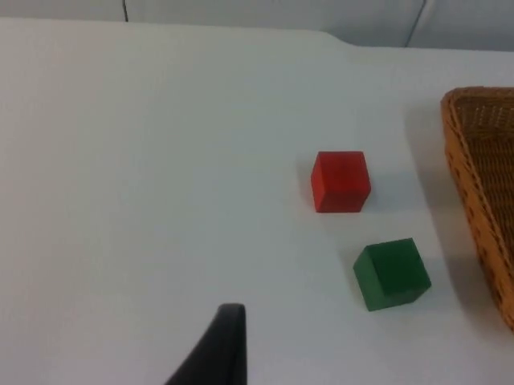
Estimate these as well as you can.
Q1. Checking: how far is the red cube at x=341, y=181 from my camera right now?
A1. 0.503 metres

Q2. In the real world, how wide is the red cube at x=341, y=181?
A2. 0.064 metres

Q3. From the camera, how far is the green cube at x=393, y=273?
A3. 0.457 metres

